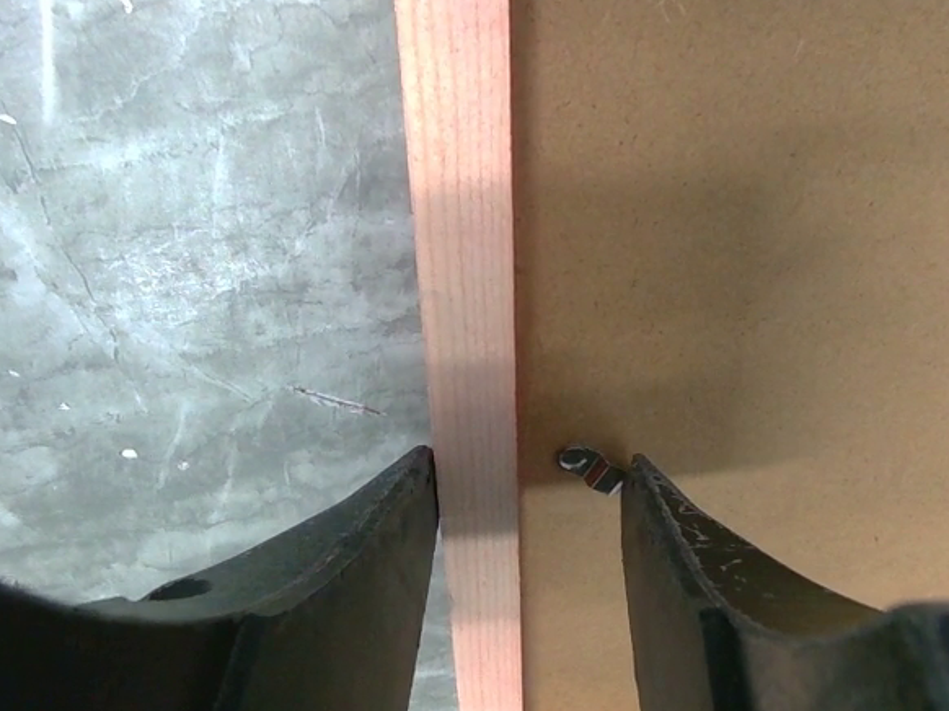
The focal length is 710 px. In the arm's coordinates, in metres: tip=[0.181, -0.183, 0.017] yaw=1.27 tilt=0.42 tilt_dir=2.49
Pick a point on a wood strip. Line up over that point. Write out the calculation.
Wood strip: pixel (452, 18)
Where the gripper would land: (526, 444)
Error right in the image ≈ -0.012 m
Error up in the image ≈ 0.084 m
Image right, in the arm's axes = (cos(yaw), sin(yaw)) = (cos(1.27), sin(1.27)) = (0.296, 0.955)
Image up, in the arm's axes = (-sin(yaw), cos(yaw)) = (-0.955, 0.296)
Move = error right × image right + error up × image up = -0.012 × (0.296, 0.955) + 0.084 × (-0.955, 0.296) = (-0.084, 0.013) m
New position = tip + move = (0.181, -0.183) + (-0.084, 0.013) = (0.097, -0.170) m
Distance to move = √((-0.084)² + 0.013²) = 0.085 m
Lined up before moving (within 0.02 m)? 0.085 ≥ 0.02, so no
